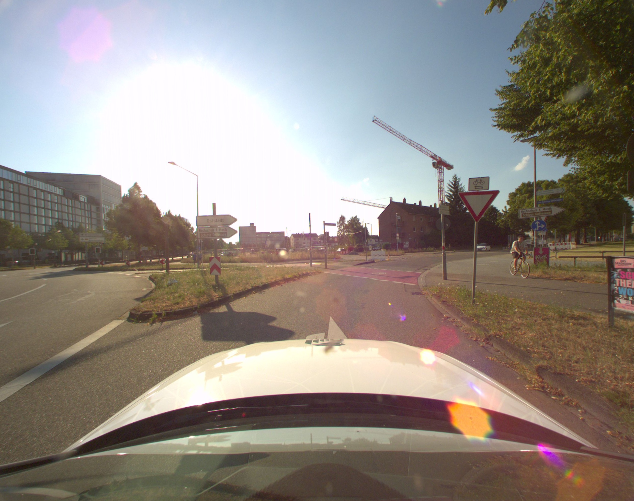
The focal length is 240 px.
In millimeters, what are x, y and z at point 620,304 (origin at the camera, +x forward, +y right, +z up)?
(3912, 4940, -901)

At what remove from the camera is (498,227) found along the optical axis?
230ft

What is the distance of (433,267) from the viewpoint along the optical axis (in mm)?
16318

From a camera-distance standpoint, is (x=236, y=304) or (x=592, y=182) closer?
(x=236, y=304)

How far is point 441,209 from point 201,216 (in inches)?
406

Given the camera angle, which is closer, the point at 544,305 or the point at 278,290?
the point at 544,305

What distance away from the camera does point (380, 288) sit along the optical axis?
338 inches

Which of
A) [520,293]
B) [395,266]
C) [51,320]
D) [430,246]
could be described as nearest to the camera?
[51,320]

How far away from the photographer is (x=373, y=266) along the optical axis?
18.0 meters

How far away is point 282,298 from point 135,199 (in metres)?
50.3

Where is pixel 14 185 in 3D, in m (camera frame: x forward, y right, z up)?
(73.31, -94.76, 19.27)

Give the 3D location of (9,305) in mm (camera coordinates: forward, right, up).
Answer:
(7485, -9829, -1754)

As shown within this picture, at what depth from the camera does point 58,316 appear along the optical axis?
6034 millimetres

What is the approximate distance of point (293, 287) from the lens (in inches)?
369

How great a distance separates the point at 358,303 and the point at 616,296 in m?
4.72

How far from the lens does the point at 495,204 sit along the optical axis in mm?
73084

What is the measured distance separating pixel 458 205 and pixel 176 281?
64972 mm

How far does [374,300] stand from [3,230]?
8615cm

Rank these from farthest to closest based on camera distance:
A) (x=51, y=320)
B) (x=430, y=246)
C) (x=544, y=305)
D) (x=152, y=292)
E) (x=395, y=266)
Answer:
1. (x=430, y=246)
2. (x=395, y=266)
3. (x=152, y=292)
4. (x=51, y=320)
5. (x=544, y=305)

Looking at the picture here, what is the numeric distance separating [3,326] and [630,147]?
12.2 m

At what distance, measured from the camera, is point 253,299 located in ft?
24.0

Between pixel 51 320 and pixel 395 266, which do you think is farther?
pixel 395 266

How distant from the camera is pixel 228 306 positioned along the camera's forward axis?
6.51 metres
